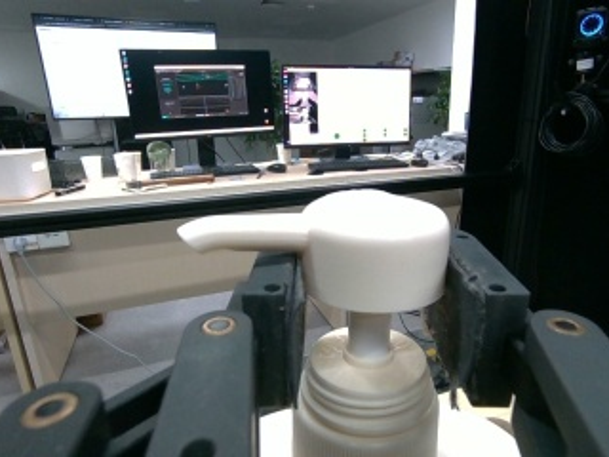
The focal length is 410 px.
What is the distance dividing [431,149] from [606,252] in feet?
3.044

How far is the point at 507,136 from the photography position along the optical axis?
1277 millimetres

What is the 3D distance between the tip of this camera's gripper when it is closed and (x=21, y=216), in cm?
100.0

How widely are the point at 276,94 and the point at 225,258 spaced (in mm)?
766

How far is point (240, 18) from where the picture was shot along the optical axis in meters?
5.053

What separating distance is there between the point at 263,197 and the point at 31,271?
2.953ft

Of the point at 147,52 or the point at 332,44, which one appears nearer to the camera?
the point at 147,52

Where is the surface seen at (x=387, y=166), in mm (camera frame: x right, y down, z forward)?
(358, -265, 1752)

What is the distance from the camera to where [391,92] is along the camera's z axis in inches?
72.70

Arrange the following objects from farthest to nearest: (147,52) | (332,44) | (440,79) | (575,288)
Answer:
1. (332,44)
2. (440,79)
3. (147,52)
4. (575,288)

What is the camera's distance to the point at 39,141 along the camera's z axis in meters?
5.073

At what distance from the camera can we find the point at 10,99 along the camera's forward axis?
16.898 ft

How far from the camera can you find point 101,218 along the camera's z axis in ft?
3.124

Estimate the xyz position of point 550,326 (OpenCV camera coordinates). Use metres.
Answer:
(0.043, 0.017, 0.068)

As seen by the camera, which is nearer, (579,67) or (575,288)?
(579,67)

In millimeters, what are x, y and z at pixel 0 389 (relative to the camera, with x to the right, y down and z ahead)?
(-1181, 629, 1688)

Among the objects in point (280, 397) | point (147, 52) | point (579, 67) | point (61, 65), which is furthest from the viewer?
point (61, 65)

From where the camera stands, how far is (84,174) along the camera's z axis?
172.7 centimetres

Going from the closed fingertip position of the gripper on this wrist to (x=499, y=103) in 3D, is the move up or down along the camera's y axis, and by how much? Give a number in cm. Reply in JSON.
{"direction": "up", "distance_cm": 39.8}

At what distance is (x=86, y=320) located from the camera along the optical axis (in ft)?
6.814

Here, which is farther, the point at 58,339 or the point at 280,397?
the point at 58,339

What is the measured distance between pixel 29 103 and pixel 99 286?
15.815 feet

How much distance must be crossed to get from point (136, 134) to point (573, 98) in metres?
1.576

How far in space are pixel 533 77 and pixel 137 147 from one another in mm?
1555

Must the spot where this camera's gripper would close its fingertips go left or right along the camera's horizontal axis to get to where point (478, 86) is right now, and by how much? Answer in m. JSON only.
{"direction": "right", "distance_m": 0.520}

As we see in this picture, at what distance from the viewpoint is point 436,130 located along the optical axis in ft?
15.187

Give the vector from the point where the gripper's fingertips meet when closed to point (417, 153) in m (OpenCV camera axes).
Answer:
(0.533, -0.371, 1.852)
